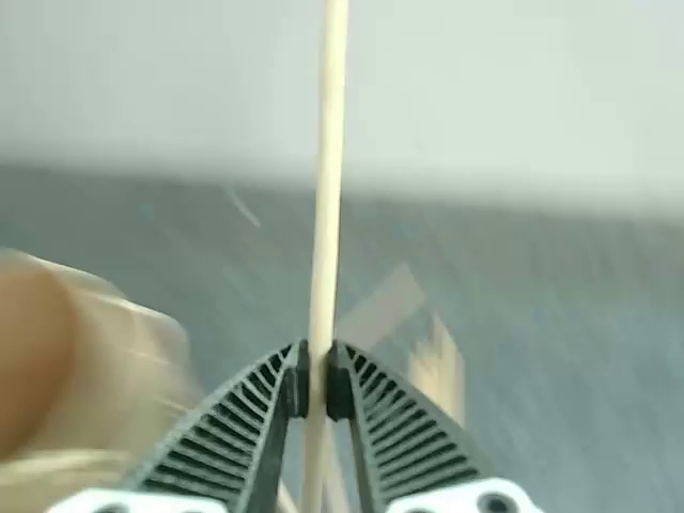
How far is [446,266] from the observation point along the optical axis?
41.8 cm

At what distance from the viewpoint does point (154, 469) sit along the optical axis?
0.080m

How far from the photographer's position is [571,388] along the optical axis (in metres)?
0.346

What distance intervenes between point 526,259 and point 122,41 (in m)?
0.381

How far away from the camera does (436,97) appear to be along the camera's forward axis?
0.396 m

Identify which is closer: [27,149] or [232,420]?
[232,420]

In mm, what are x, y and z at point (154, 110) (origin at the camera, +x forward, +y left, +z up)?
(430, 178, 130)

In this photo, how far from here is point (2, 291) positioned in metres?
0.170

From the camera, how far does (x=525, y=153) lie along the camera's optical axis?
16.79 inches

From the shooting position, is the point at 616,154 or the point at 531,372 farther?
the point at 616,154

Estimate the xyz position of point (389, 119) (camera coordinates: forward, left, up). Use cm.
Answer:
(41.4, -3.0, 11.9)

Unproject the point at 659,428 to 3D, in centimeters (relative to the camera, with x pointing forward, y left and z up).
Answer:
(32.7, -20.7, -11.6)

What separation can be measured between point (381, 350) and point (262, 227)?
0.538 feet

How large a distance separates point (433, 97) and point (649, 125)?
0.179 meters

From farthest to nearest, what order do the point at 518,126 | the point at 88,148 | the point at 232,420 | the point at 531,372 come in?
1. the point at 88,148
2. the point at 518,126
3. the point at 531,372
4. the point at 232,420

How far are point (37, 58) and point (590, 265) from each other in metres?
0.501

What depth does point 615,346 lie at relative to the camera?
369 millimetres

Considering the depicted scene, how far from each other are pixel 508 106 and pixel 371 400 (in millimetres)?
353

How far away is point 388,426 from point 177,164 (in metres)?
0.435

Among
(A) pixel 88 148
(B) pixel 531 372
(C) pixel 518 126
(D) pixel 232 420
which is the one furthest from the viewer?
(A) pixel 88 148

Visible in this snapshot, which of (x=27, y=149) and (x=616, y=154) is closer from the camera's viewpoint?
(x=616, y=154)

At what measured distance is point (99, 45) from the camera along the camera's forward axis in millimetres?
389

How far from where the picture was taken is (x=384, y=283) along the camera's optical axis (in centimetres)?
40.5
